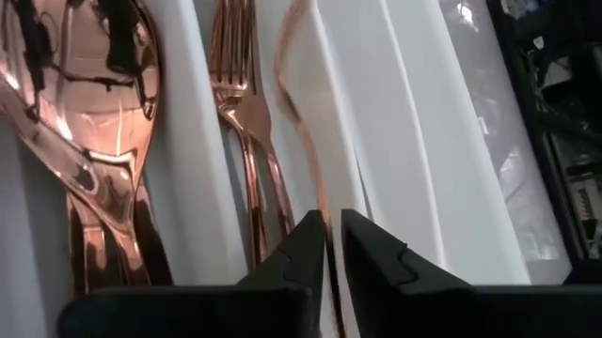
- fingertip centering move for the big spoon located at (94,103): left 7.1 cm, up 4.4 cm
